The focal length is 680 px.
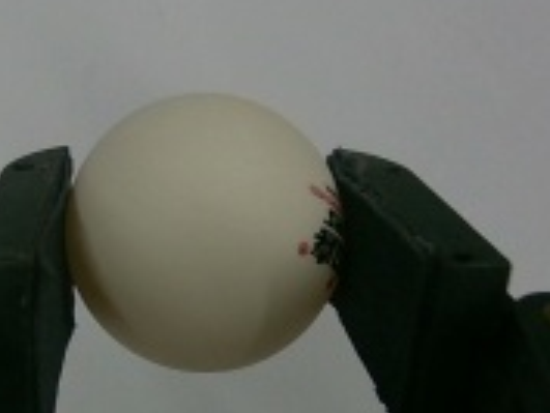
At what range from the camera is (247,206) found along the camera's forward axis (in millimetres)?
84

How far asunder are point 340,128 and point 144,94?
7.0cm

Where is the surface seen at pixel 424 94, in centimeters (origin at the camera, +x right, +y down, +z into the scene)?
(5.4, -4.2, 26.3)

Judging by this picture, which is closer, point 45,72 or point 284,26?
point 45,72

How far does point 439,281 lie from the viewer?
7.6 cm

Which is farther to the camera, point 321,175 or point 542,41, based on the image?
point 542,41

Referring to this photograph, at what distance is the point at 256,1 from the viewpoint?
257mm

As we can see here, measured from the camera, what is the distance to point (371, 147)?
0.25 metres

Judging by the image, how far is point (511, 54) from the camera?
0.932 ft

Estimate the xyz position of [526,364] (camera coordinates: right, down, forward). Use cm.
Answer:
(2.3, 1.5, 7.1)

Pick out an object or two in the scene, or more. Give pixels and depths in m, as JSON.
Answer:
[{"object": "white ball", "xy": [203, 231], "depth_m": 0.082}]

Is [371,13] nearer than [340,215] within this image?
No

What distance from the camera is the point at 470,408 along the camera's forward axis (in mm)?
83

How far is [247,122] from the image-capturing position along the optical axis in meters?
0.09

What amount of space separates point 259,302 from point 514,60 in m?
0.23

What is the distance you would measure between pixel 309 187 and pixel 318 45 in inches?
7.04

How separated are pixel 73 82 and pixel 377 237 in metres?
0.16

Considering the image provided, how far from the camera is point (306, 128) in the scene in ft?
0.79
